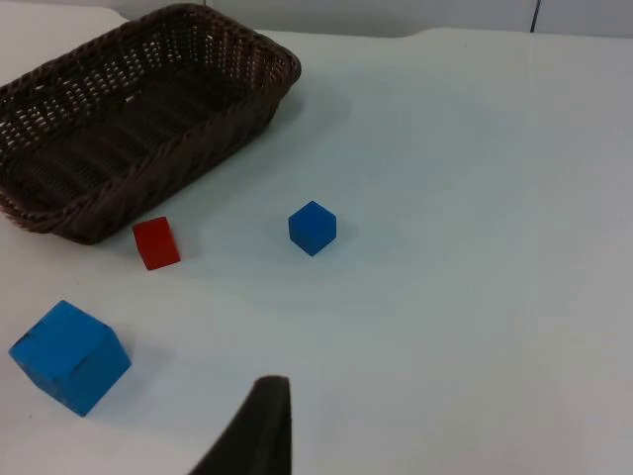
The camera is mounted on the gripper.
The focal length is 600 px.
Depth order question: does the red block at x=156, y=242 come after the large blue block at x=69, y=357 going away from the camera? Write 1 for yes and 0 for no. 1
How much farther from the viewer is the basket at x=130, y=110 than the small blue block at x=314, y=228? Answer in a sentence. The camera's distance to the basket at x=130, y=110 is greater than its distance to the small blue block at x=314, y=228 by 14.6 centimetres.
Depth of the surface at x=210, y=440 from the viewer? Answer in a sentence. Along the camera's viewing axis, the surface at x=210, y=440 is 40.7 centimetres out.
How far away from the viewer does the surface at x=503, y=119 sit? Answer in a sentence. The camera is separated from the surface at x=503, y=119 by 60.8 centimetres.
